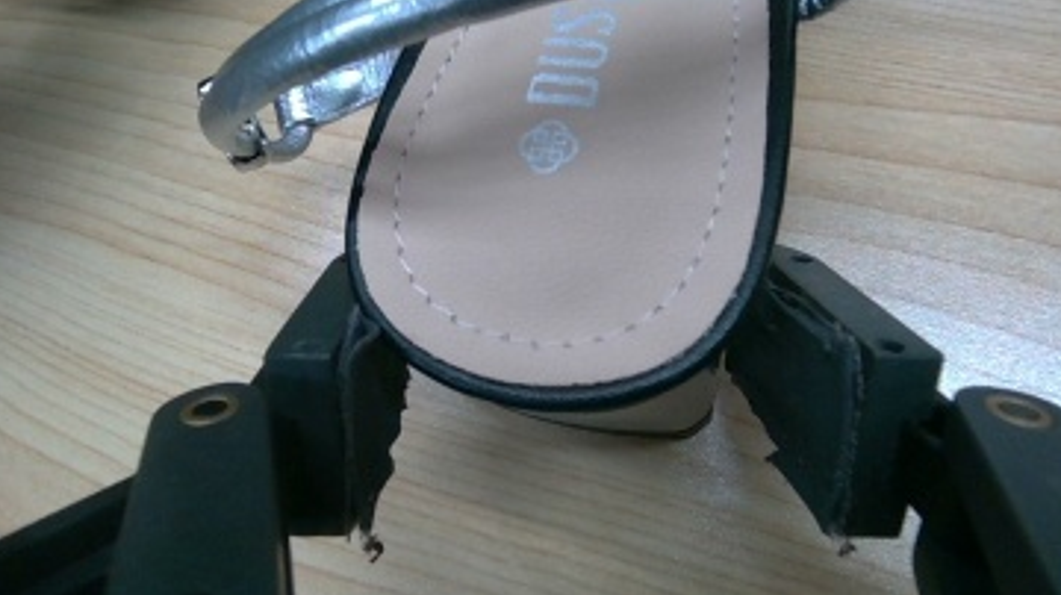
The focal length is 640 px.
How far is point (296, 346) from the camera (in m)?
0.07
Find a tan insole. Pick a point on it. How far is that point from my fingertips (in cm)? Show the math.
Where the fingertips would meet: pixel (565, 286), depth ≈ 11.2 cm
Tan insole: pixel (555, 213), depth ≈ 7.4 cm
Ahead = object depth − fingertip depth = 7.4 − 11.2 = -3.8 cm
Right of the fingertips ≈ -0.4 cm
Down from the fingertips ≈ -1.1 cm
Distance = √(ahead² + right² + down²) = √((-3.8)² + (-0.4)² + (-1.1)²) = 4.0 cm
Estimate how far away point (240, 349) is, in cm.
14.2
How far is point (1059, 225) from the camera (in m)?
0.11
